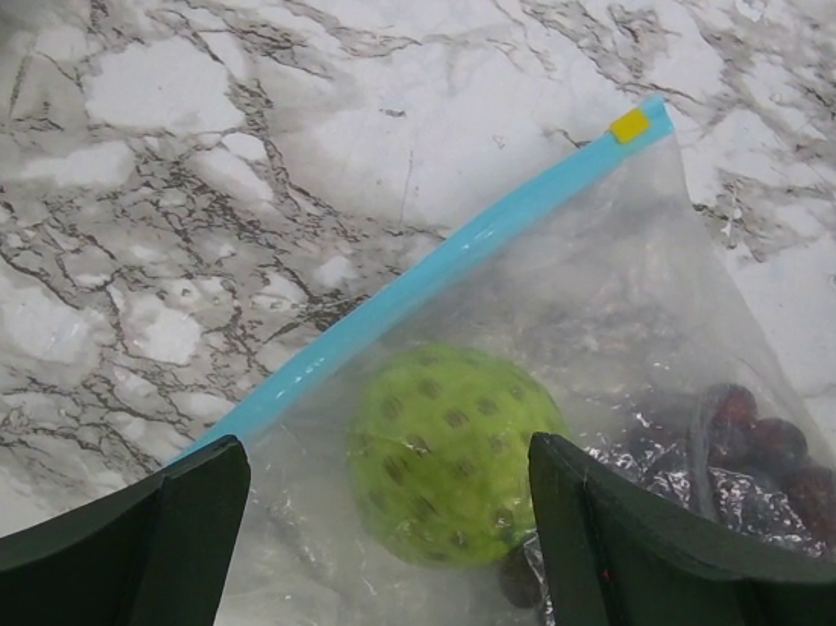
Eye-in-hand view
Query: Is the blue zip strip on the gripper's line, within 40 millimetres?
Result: no
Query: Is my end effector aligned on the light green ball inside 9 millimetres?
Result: no
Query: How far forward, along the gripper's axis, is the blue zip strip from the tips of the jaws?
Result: 110 millimetres
